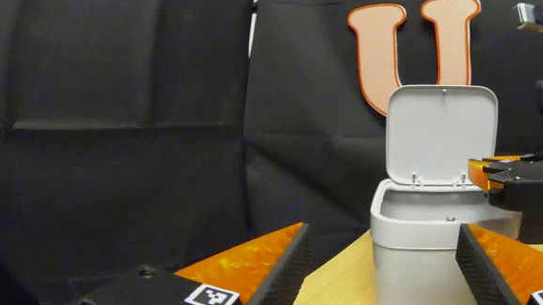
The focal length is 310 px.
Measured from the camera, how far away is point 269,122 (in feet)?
2.847

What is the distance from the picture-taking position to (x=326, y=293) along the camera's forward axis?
61.8cm

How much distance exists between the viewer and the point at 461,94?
0.441 meters

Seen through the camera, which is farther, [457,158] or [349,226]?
[349,226]

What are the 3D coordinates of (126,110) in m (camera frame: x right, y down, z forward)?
(-0.344, -0.082, 0.637)

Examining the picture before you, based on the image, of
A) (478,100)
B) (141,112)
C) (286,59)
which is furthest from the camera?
(286,59)

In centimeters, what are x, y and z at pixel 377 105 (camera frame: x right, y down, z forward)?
(26.8, -13.4, 71.3)

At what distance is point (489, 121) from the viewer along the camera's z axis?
0.431 meters

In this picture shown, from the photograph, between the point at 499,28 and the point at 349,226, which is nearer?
the point at 499,28

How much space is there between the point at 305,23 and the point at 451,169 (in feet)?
1.942

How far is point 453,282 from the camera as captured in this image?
0.355 m

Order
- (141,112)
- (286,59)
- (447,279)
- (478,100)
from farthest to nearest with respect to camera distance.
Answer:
1. (286,59)
2. (141,112)
3. (478,100)
4. (447,279)

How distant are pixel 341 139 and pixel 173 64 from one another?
0.499 meters

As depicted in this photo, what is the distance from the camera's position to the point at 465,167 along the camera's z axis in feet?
1.566

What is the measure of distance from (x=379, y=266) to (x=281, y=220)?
1.815 ft

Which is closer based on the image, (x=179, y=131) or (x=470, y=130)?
(x=470, y=130)

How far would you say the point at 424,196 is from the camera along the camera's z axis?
1.711 ft

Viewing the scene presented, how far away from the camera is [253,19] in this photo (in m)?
0.860

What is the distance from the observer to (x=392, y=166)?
1.765 feet

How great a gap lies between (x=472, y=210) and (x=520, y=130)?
230 millimetres

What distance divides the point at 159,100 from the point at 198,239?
433 millimetres

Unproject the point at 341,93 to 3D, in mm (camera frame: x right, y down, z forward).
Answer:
(185, -180, 769)

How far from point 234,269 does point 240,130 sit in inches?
31.92
